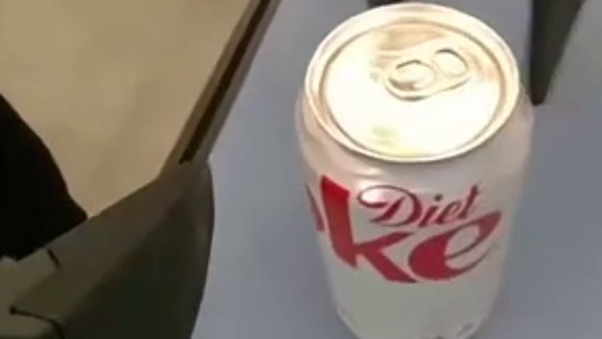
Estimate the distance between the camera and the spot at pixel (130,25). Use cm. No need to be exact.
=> approximately 158 centimetres
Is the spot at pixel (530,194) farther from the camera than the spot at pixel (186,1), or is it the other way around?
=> the spot at pixel (186,1)
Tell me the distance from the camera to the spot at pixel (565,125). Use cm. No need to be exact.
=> approximately 30 centimetres
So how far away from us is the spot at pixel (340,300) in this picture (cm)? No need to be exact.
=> approximately 23 centimetres
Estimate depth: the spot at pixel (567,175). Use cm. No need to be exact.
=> approximately 28 centimetres
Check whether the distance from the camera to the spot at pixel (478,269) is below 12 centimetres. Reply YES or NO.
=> NO
